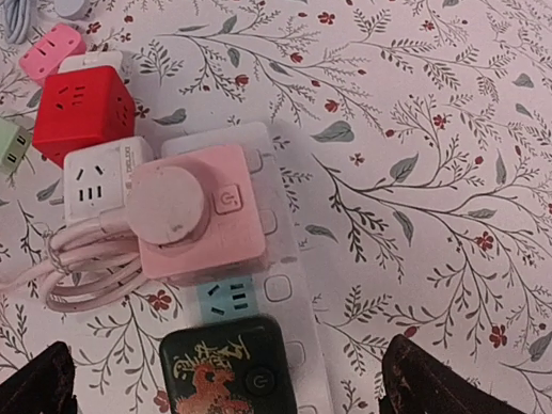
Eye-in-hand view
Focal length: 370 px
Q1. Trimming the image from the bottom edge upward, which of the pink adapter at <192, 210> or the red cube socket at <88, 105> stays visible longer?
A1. The red cube socket

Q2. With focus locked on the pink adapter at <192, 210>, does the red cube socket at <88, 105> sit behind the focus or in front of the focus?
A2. Behind the focus

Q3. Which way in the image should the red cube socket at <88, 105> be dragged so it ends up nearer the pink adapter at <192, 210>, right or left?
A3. Right

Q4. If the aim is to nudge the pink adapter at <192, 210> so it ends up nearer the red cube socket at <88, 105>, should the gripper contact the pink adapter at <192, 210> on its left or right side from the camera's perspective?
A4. Right

